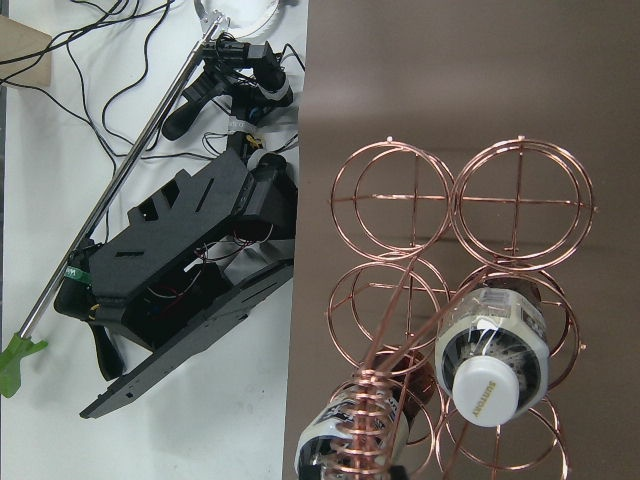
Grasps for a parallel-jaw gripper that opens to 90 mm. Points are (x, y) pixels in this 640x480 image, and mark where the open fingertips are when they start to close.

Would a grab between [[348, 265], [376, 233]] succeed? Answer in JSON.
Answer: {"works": true}

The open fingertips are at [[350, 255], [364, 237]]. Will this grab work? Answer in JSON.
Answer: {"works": true}

